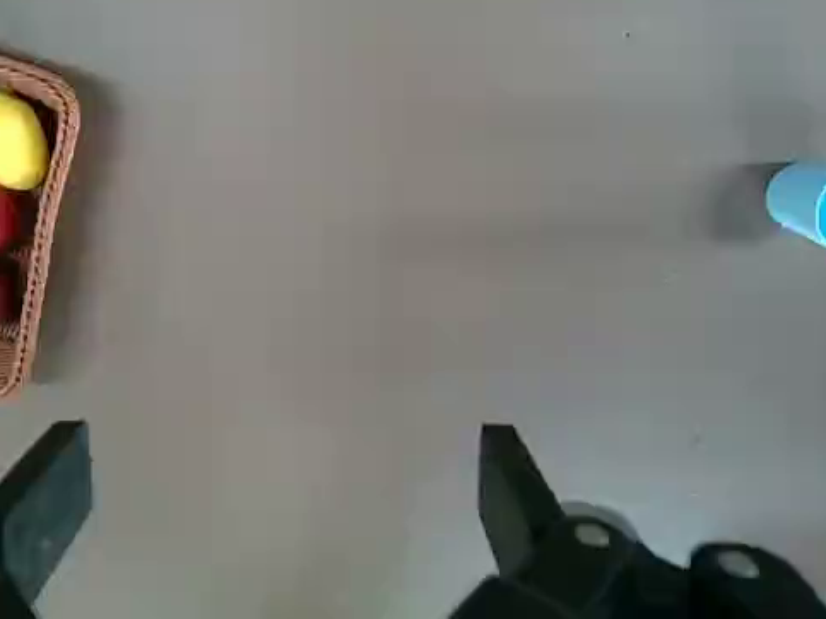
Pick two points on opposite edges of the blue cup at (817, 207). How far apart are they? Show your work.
Real size ≈ 6.3 cm
Edges: (817, 165), (817, 241)
Size in pixels = 241 − 165 = 76 px
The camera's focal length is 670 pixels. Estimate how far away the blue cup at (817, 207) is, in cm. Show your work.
Depth = focal length × real size ÷ size in pixels = 670 × 6.3 ÷ 76 = 55.5 cm
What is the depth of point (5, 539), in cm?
10.7
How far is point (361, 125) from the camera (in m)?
0.590
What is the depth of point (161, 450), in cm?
65.9
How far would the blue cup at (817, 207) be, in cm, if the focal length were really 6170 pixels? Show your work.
Depth = focal length × real size ÷ size in pixels = 6170 × 6.3 ÷ 76 = 511.5 cm
